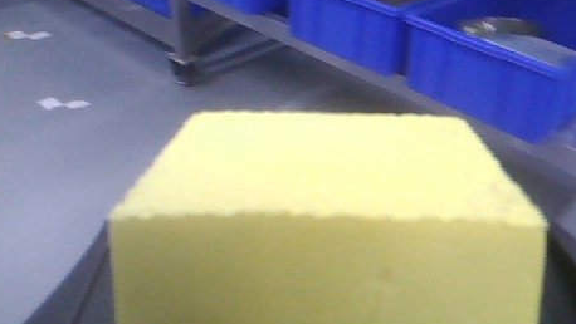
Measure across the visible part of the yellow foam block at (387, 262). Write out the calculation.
True size ~ 5.5 cm
Edge pixels: (112, 262), (543, 262)
Size in the image = 543 - 112 = 431 px
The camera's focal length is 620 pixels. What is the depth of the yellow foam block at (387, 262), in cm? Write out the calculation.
Depth = focal length * true size / size in the image = 620 * 5.5 / 431 = 7.9 cm
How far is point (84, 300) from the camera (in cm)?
9.0
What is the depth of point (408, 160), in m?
0.091
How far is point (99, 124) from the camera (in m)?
1.935
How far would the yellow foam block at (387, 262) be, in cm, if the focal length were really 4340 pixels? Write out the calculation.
Depth = focal length * true size / size in the image = 4340 * 5.5 / 431 = 55.4 cm
